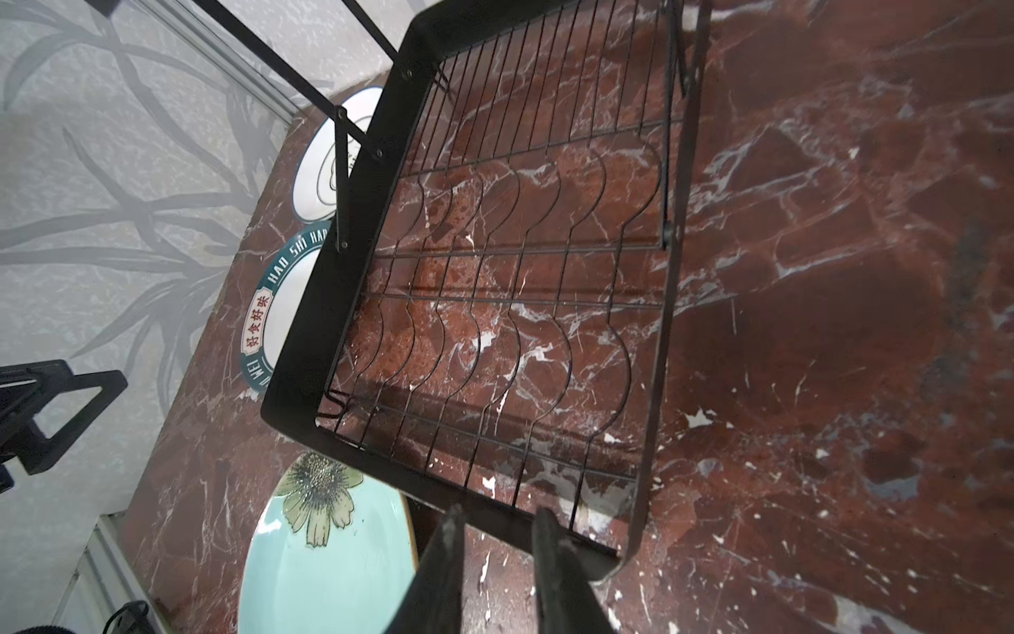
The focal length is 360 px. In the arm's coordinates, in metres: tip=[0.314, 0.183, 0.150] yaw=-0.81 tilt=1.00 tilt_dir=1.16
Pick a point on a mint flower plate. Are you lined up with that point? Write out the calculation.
Mint flower plate: pixel (328, 566)
Going straight down, the gripper lands at: (621, 507)
Error right in the image ≈ -0.237 m
Error up in the image ≈ -0.047 m
Image right, in the arm's axes = (cos(yaw), sin(yaw)) = (cos(-0.81), sin(-0.81)) = (0.689, -0.724)
Image up, in the arm's axes = (-sin(yaw), cos(yaw)) = (0.724, 0.689)
Move = error right · image right + error up · image up = -0.237 · (0.689, -0.724) + (-0.047) · (0.724, 0.689) = (-0.197, 0.139) m
Target = tip + move = (0.314, 0.183) + (-0.197, 0.139) = (0.117, 0.322) m
Distance to move = √((-0.197)² + 0.139²) = 0.241 m
Lined up (within 0.02 m)? 0.241 ≥ 0.02, so no
